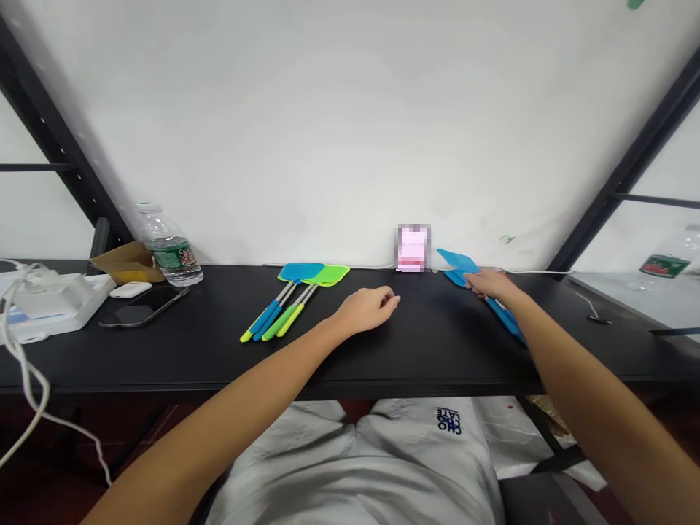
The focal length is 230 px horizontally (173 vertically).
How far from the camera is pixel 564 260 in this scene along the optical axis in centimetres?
60.7

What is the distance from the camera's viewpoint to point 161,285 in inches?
21.94

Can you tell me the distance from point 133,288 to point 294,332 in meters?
0.38

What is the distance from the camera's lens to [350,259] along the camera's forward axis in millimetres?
622

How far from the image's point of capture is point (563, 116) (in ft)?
1.38

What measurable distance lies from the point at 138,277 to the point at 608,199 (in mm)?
1085

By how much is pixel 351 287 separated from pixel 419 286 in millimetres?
167

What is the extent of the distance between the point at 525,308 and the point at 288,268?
0.52 m

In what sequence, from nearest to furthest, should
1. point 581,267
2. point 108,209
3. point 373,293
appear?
1. point 373,293
2. point 108,209
3. point 581,267

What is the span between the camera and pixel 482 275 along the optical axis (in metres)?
0.44

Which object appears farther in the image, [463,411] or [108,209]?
[108,209]

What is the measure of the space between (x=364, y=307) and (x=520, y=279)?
0.55 m

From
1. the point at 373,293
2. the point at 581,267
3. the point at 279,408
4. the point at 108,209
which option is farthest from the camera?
the point at 581,267

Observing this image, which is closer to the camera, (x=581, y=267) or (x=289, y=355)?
(x=289, y=355)

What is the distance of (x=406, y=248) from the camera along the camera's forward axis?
1.862ft

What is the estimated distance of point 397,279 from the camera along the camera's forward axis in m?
0.60

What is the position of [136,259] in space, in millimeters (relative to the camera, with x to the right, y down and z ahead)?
(-472, -9, 566)

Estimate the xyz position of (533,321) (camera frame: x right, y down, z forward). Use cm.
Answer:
(27.0, 11.4, 31.6)

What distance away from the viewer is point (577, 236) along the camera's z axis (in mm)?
563

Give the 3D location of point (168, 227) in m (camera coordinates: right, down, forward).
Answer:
(-0.350, -0.091, 0.487)

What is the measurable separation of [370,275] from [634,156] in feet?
2.18

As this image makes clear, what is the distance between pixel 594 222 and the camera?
52.8cm

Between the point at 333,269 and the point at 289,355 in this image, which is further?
the point at 333,269
